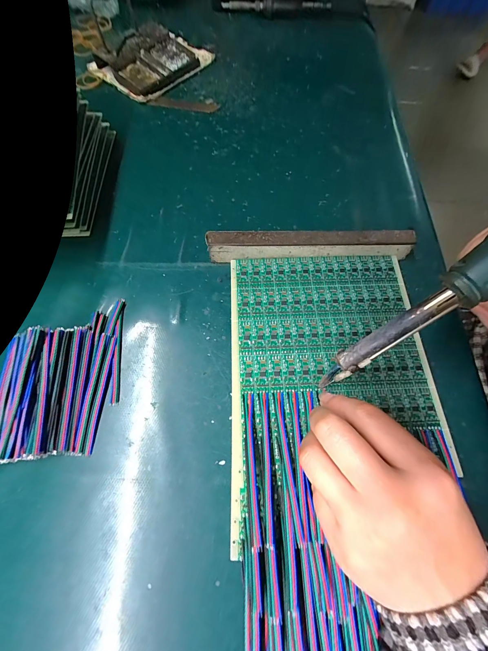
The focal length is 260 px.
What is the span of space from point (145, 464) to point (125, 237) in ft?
0.72

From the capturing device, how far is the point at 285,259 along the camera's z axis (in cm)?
26.0

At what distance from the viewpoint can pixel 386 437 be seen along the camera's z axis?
143mm

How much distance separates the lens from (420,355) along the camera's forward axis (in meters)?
0.23

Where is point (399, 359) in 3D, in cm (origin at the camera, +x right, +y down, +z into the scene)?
(13.3, 2.9, 22.4)

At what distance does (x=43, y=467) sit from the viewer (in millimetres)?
199

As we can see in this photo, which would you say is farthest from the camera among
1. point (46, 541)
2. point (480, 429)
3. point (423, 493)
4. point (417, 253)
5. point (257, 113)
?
point (257, 113)

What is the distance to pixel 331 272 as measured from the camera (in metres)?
0.26

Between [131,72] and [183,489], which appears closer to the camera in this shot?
[183,489]

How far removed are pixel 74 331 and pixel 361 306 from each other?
10.13 inches

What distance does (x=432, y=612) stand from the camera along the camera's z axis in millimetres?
122

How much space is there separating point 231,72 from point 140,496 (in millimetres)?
559

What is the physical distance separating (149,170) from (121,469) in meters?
0.33

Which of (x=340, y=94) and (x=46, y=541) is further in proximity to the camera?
(x=340, y=94)

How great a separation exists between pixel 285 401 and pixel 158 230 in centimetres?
22.0

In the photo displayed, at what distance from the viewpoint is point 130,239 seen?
278 mm

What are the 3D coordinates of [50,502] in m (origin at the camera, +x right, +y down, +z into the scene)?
(-0.141, 0.129, 0.192)

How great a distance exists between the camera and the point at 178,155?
1.092 ft

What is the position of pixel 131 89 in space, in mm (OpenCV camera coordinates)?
(-156, -328, 365)

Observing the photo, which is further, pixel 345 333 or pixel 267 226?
pixel 267 226

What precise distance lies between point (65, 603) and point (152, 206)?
1.122 ft

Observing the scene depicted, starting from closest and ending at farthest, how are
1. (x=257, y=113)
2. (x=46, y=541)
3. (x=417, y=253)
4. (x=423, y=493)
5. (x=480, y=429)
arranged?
(x=423, y=493), (x=46, y=541), (x=480, y=429), (x=417, y=253), (x=257, y=113)

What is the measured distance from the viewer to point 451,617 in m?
0.12
